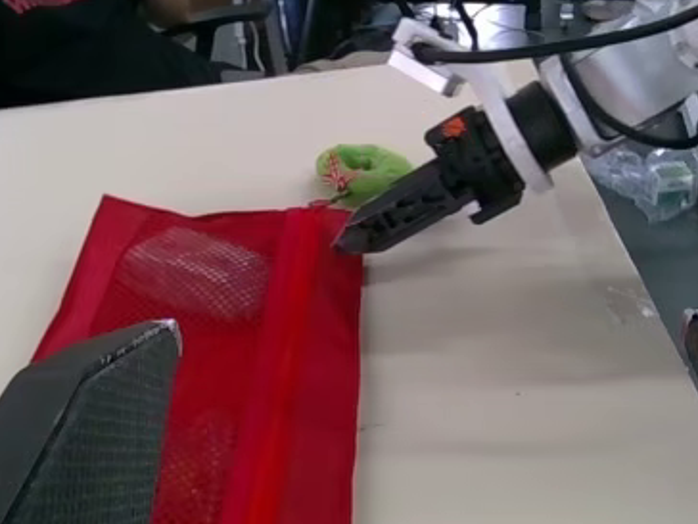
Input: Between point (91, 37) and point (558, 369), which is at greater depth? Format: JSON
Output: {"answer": "point (91, 37)"}
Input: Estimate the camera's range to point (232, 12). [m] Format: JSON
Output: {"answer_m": 1.217}
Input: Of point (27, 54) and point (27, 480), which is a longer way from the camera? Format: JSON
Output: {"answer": "point (27, 54)"}
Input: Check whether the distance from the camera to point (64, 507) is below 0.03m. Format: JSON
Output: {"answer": false}
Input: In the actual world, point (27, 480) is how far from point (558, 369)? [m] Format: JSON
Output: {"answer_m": 0.322}
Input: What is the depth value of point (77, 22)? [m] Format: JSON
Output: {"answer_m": 0.971}
